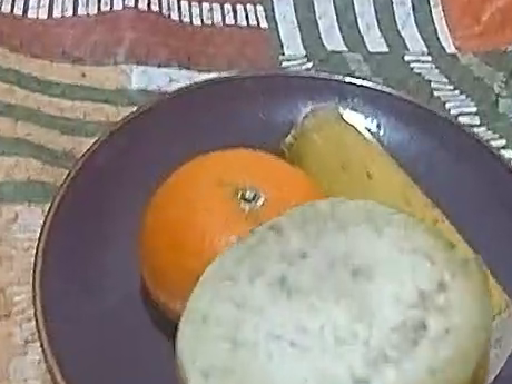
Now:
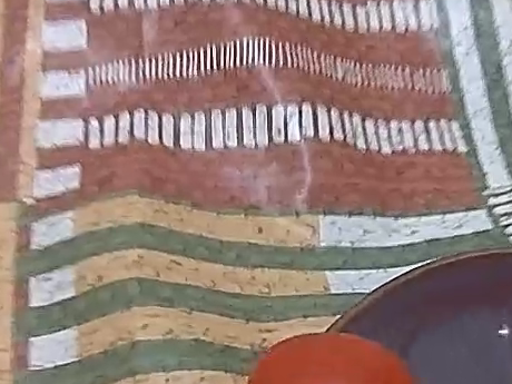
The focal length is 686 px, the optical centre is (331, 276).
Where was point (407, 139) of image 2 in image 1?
[217, 16]
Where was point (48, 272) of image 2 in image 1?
out of view
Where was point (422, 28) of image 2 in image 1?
out of view
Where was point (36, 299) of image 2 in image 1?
out of view
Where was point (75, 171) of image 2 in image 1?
out of view
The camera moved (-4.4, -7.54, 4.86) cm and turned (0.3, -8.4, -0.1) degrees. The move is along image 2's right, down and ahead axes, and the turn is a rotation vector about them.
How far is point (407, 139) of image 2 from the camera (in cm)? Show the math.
In image 1: (217, 16)
Lens distortion: too large to triangulate
Estimated depth ≈ 30.2 cm
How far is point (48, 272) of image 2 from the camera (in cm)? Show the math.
In image 1: out of view, so can't triangulate
Estimated depth ≈ 23.6 cm
